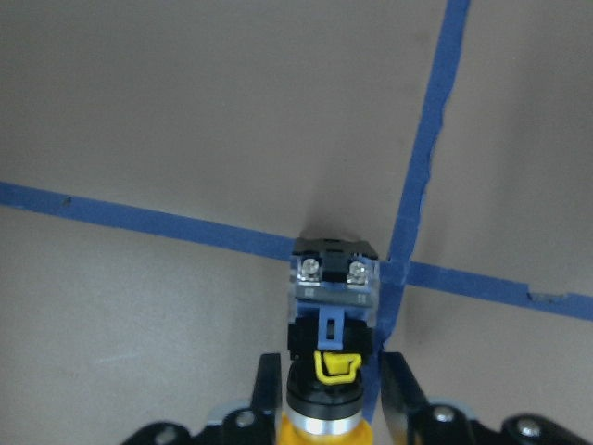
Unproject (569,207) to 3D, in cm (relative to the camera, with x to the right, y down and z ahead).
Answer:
(11.0, -0.7, 17.3)

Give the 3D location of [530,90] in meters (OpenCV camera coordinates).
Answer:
(0.091, -0.052, 0.168)

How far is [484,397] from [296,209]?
112 mm

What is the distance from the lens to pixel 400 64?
16.9 cm

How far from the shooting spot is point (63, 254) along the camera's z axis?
182 millimetres

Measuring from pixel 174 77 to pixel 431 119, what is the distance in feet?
0.340

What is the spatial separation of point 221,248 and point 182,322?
0.119 feet

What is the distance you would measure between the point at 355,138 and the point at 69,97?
0.386ft

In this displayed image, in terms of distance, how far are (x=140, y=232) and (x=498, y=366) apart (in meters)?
0.160

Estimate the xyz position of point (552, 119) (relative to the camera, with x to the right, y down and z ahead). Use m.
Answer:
(0.101, -0.041, 0.169)

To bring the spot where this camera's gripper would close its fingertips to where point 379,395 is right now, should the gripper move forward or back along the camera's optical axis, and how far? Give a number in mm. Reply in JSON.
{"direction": "forward", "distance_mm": 24}

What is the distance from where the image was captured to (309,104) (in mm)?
172

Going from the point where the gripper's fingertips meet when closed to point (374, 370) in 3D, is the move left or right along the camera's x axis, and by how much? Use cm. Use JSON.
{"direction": "right", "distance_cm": 2.0}

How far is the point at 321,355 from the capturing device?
0.145m

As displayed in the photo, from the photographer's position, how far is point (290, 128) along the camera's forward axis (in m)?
0.173

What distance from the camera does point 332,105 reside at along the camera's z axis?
17.1cm

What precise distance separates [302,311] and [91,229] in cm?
9.9

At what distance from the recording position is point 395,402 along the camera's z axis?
13.3 centimetres

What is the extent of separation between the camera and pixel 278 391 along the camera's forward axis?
132mm

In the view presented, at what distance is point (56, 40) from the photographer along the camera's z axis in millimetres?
173

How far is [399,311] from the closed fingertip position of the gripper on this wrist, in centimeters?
4.2

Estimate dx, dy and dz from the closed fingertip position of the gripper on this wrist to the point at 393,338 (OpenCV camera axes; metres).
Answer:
(0.028, -0.009, 0.020)

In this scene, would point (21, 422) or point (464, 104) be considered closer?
point (464, 104)

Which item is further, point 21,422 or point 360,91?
point 21,422
